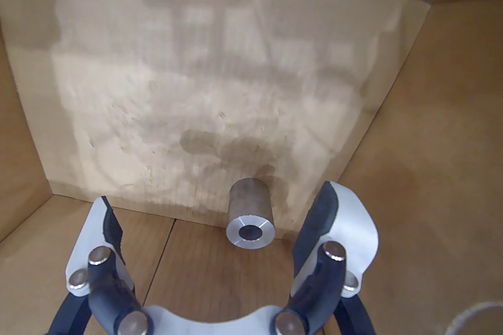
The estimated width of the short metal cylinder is 37 millimeters.
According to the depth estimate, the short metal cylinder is 169 millimeters from the camera.
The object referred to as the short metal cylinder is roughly 63 millimeters long.
